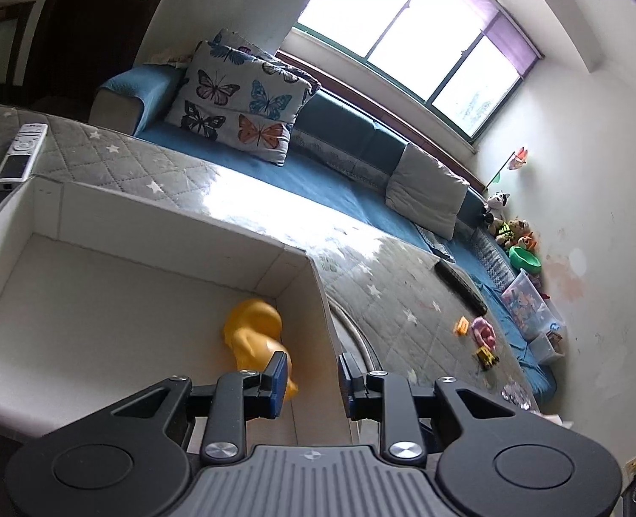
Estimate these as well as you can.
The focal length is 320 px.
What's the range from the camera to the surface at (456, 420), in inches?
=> 3 inches
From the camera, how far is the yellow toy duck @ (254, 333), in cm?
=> 23 centimeters
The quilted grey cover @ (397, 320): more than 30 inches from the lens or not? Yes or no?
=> no
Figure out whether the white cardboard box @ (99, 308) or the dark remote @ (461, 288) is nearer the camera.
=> the white cardboard box
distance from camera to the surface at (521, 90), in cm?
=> 226 centimeters
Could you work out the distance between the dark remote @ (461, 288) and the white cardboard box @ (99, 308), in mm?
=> 651 millimeters
